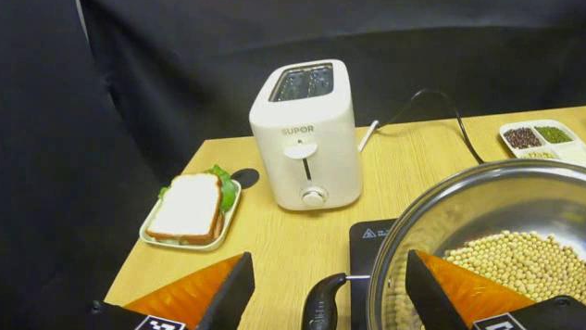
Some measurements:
How far off is the surface at [527, 19] from whoever took this picture?
=> 41.5 centimetres.
How far off is the surface at [521, 285] from whoever took this picture?
=> 17.2 centimetres.
How far off is the surface at [506, 80] from whoever took this picture?
=> 50.8 centimetres.
How far off is the surface at [341, 194] from whoever took this picture?
=> 36.7 centimetres.
How far off is the surface at [577, 106] from whoever took this picture?
=> 50.8 centimetres.
How far off is the surface at [124, 80] from whoever took this picture?
=> 58.8 centimetres.
Along the viewing direction, how far away is the surface at [536, 291]?
=> 16.1 centimetres.
How long would a straight line from the surface at [536, 291] to the surface at [577, 106] be?
=> 72.4 centimetres.
